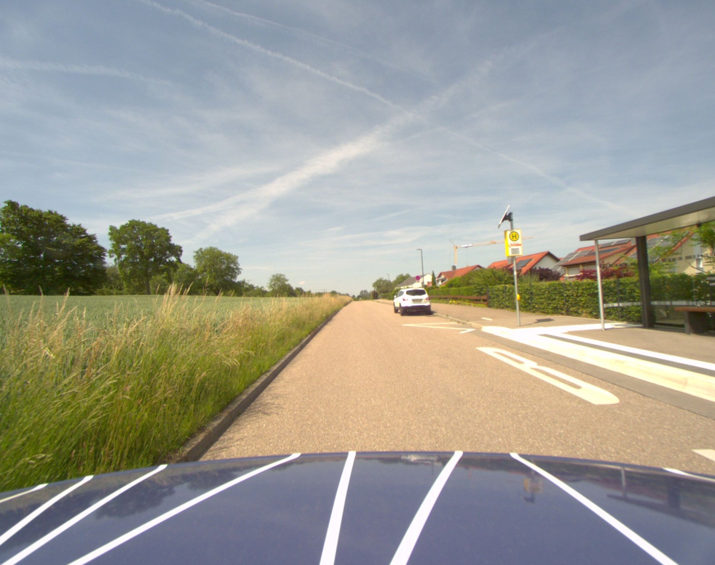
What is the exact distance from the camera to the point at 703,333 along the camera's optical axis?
271 inches

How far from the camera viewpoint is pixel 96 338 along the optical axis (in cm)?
546

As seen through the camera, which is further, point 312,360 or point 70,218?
point 70,218

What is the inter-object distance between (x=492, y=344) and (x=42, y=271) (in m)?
56.1

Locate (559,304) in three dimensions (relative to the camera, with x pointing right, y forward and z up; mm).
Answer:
(8148, 12815, -924)

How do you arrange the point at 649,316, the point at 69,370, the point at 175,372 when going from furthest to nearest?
1. the point at 649,316
2. the point at 175,372
3. the point at 69,370

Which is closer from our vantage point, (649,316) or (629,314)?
(649,316)

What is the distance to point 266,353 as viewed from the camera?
259 inches

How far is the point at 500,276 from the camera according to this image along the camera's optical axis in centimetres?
2077

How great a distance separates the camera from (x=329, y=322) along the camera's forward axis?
678 inches

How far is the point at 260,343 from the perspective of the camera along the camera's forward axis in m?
6.56

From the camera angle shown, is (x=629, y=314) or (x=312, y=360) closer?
(x=312, y=360)

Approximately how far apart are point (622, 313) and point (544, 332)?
105 inches

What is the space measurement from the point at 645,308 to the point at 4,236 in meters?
57.7

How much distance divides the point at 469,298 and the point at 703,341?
16653 mm

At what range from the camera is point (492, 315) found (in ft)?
51.3

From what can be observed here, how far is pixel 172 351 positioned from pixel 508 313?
15.8 metres

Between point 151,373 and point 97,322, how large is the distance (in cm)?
534

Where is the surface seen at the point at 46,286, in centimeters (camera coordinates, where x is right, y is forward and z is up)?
(-4156, 4159, -57)

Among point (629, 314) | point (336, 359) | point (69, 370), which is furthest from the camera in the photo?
point (629, 314)

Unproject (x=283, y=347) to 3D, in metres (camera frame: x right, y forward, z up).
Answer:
(-1.91, 8.07, -1.68)

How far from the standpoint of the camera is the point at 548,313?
13480 mm

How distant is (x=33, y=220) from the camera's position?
4262 centimetres
